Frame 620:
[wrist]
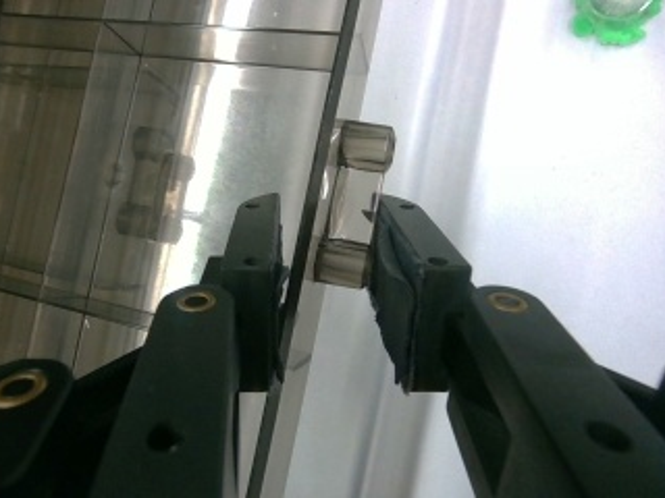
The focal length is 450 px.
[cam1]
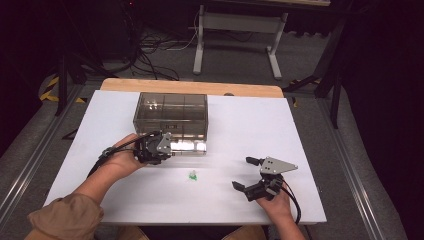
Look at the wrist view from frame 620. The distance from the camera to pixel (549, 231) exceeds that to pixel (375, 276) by 4 cm.
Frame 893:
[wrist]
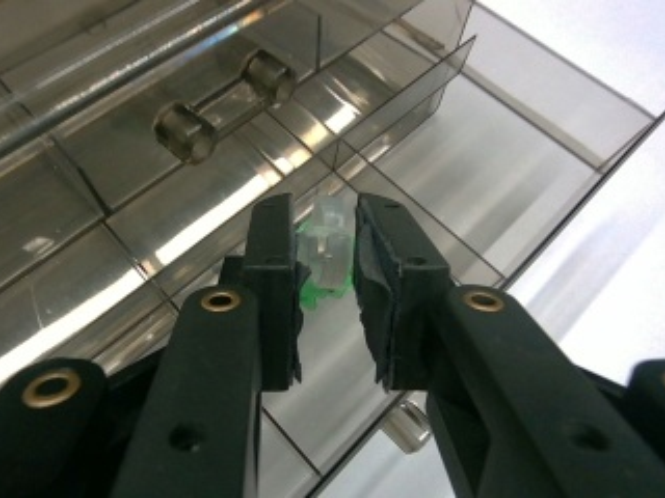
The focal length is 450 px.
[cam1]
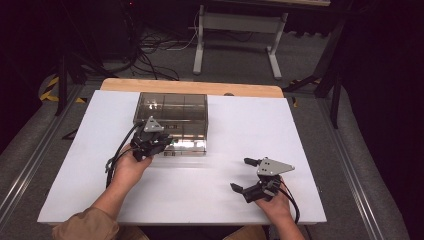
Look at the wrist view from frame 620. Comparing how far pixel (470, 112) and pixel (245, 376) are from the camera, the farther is pixel (470, 112).
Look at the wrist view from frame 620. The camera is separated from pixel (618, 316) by 13 cm.
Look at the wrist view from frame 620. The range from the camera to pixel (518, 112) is 14 cm.
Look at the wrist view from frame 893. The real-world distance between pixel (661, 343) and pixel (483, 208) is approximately 8 cm.
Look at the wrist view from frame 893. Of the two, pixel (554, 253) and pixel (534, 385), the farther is pixel (554, 253).
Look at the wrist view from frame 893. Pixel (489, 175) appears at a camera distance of 21 cm.
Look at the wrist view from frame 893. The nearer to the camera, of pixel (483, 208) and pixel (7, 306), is pixel (7, 306).
